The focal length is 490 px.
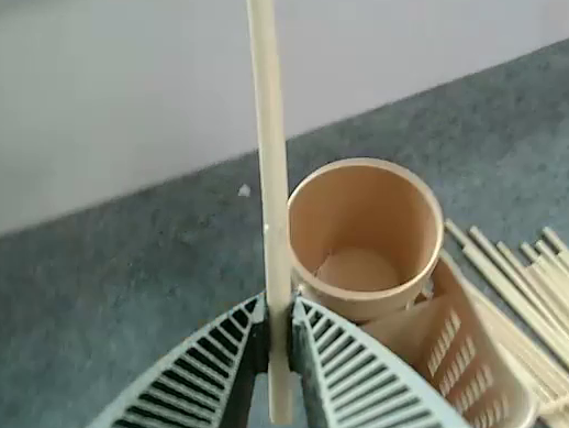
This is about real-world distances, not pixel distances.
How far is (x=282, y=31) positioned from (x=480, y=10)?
200mm

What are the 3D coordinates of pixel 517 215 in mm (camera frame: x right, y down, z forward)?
(202, 1, 423)

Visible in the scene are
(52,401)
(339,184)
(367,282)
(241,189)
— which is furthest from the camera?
(241,189)

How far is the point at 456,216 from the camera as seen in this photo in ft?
1.419

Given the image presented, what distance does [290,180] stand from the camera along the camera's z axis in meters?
0.481

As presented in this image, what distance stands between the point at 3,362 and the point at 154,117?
9.42 inches

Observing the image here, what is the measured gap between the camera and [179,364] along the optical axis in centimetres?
10.3

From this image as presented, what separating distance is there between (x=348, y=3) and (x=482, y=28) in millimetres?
160

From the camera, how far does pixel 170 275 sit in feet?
1.437

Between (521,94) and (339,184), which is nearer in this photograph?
(339,184)

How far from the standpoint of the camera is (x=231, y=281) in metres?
0.427

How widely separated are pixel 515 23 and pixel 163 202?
0.397 metres

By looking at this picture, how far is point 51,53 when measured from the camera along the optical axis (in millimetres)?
371

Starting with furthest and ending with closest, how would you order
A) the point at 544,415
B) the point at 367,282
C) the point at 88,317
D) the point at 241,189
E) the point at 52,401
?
the point at 241,189, the point at 88,317, the point at 52,401, the point at 544,415, the point at 367,282

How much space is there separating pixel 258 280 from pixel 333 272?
13.0 centimetres

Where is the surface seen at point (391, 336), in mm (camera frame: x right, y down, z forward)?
(59, 67, 270)

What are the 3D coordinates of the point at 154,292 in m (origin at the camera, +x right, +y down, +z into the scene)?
(-0.112, 0.067, 0.431)

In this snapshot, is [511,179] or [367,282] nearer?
[367,282]

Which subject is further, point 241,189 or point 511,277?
point 241,189

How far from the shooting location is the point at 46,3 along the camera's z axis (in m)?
0.343

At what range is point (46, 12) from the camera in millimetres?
348

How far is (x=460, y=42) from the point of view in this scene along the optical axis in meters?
0.497

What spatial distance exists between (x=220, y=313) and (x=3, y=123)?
0.226 metres
